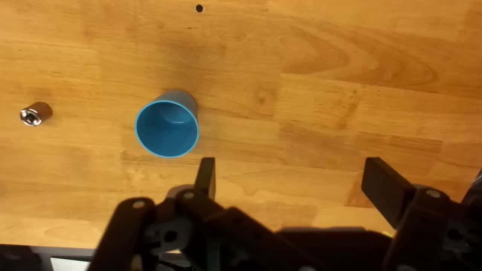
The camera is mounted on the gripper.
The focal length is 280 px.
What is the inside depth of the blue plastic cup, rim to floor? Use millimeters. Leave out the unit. 79
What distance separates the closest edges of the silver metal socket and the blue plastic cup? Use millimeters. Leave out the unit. 144
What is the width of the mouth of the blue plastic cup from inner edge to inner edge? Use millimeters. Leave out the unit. 72
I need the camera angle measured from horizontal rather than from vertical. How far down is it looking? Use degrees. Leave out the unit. 64
